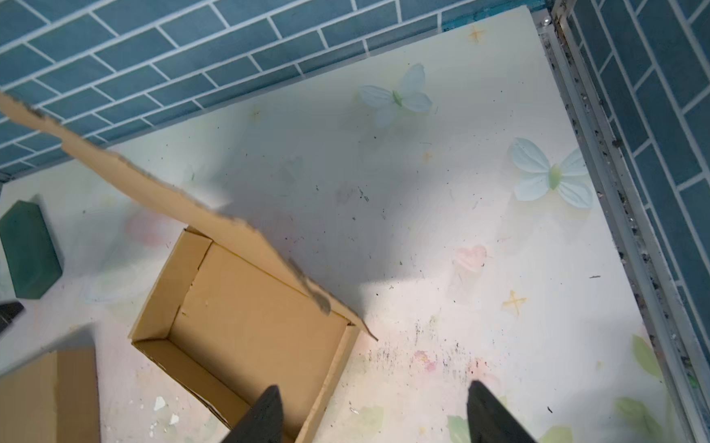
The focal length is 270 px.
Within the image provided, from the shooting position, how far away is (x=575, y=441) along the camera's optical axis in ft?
0.832

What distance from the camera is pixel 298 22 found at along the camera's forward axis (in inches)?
17.66

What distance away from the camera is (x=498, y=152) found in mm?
363

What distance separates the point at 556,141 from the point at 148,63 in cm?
63.1

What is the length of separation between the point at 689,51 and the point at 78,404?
2.790 ft

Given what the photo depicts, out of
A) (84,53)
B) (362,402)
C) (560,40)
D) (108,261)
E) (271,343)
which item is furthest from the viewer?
(108,261)

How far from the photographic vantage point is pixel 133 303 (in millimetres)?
472

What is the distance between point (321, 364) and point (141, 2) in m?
0.515

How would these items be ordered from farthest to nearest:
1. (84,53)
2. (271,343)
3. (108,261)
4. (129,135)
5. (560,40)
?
(129,135) → (108,261) → (84,53) → (560,40) → (271,343)

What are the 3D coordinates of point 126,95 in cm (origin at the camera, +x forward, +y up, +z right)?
(54.3, 21.3, -41.3)

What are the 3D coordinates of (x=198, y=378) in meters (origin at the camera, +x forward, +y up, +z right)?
(0.369, -0.198, -0.209)

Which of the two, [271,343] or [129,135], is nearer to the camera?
[271,343]

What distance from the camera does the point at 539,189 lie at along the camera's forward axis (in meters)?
0.335

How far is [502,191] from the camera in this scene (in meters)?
0.347

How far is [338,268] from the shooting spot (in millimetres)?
382

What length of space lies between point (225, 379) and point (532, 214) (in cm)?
46.0

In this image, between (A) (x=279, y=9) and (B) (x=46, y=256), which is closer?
(A) (x=279, y=9)

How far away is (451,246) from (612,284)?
0.576 ft

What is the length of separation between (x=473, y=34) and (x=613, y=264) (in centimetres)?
35.7

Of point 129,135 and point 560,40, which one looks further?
point 129,135

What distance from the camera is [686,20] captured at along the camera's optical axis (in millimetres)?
259

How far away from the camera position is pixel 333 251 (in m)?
0.392

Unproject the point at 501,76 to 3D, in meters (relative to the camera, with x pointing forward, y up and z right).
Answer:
(0.394, 0.193, 0.211)
